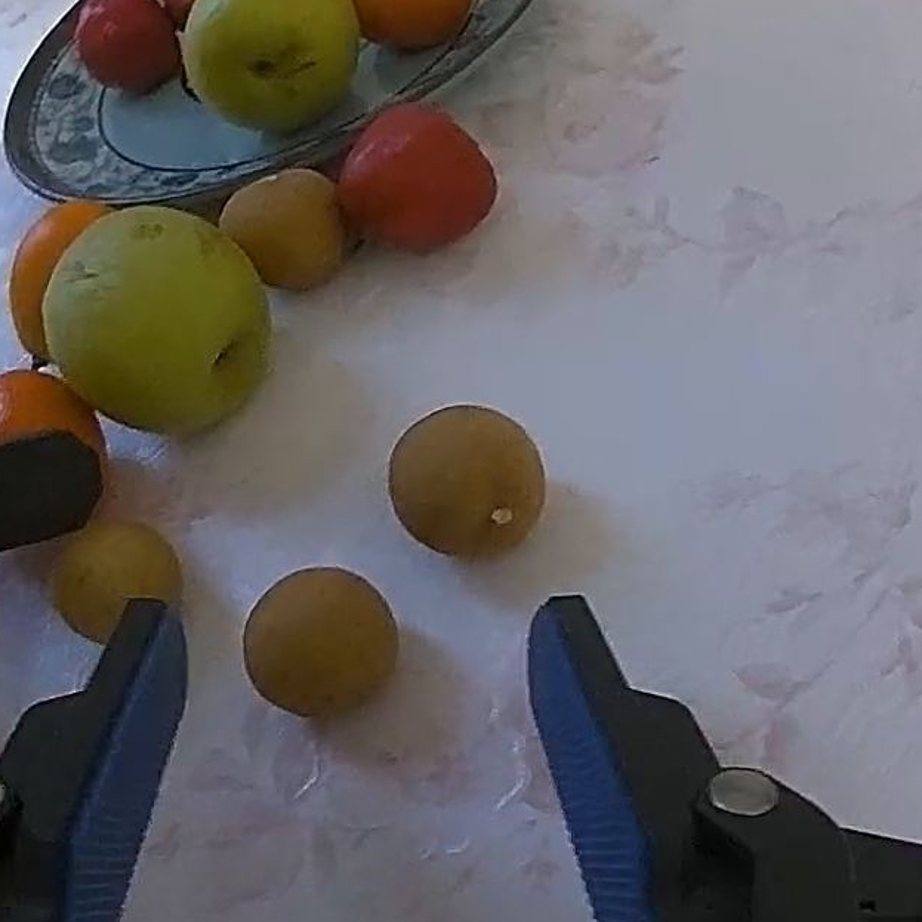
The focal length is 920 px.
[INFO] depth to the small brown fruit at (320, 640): 13.4 centimeters
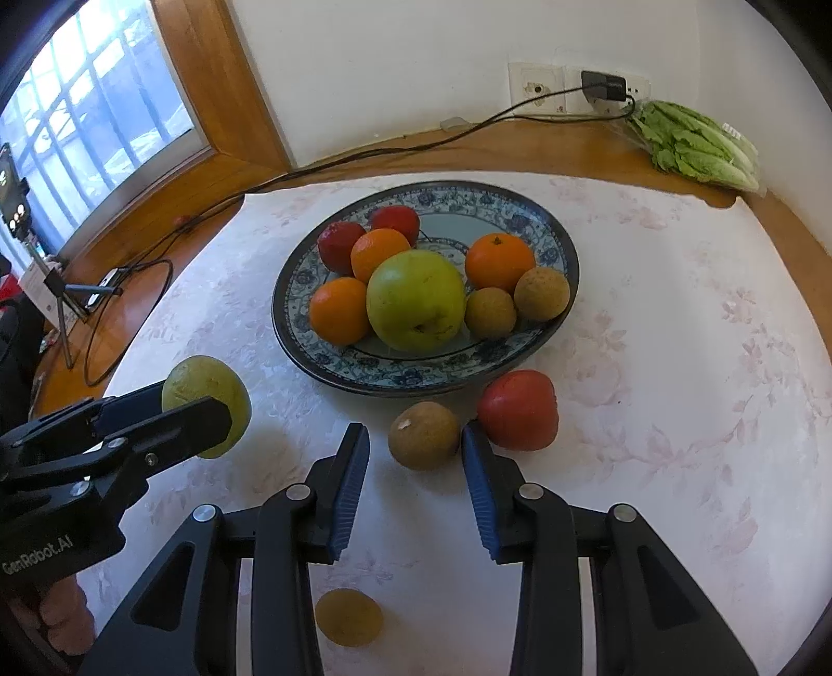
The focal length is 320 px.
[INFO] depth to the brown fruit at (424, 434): 11.1 centimeters
